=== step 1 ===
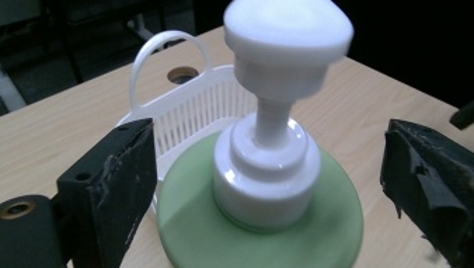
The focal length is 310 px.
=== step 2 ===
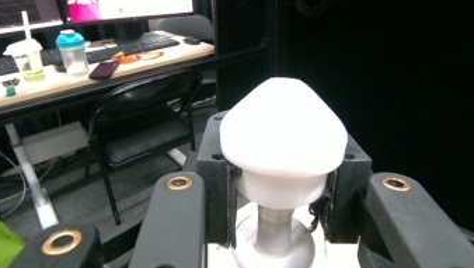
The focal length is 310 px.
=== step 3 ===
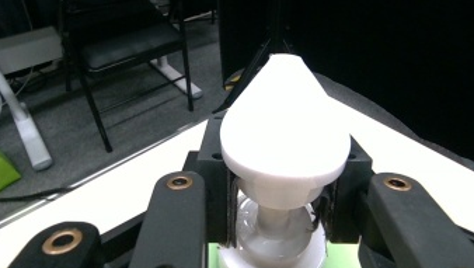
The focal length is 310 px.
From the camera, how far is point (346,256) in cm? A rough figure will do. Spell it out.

Thirty-one centimetres

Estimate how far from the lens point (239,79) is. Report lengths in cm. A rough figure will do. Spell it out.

One hundred forty-six centimetres

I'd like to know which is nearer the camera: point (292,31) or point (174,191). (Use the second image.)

Point (174,191)

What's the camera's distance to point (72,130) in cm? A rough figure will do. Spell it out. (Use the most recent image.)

One hundred forty-two centimetres

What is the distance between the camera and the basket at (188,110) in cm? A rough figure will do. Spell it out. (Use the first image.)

Thirty-five centimetres

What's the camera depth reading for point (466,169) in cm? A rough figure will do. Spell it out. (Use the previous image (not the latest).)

One hundred nine centimetres

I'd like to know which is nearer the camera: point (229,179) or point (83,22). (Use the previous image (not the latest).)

Point (229,179)

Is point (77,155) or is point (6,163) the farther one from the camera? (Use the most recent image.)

Point (77,155)

